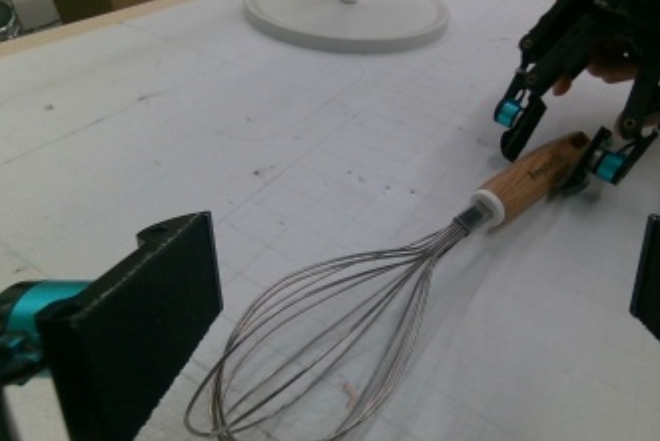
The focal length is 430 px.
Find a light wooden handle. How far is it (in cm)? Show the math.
Position in the image: (525, 182)
Endpoints: (522, 156), (548, 192)
Apparent size = sqrt((548 - 522)^2 + (192 - 156)^2) = 44 px
Actual size ≈ 2.4 cm
Depth = focal length * actual size / apparent size = 430 * 2.4 / 44 = 23.5 cm
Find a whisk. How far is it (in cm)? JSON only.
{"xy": [308, 372], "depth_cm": 16.2}
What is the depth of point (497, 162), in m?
0.281
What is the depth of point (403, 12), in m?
0.440
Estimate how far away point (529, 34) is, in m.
0.263
